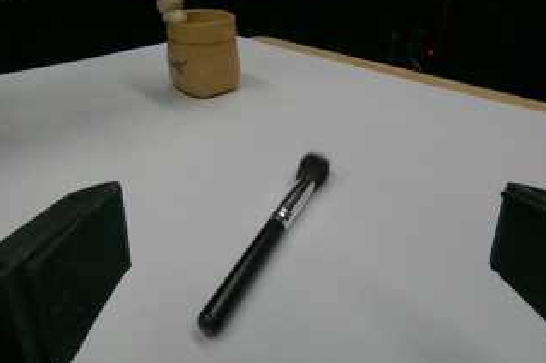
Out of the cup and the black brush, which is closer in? the black brush
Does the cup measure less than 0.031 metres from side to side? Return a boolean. false
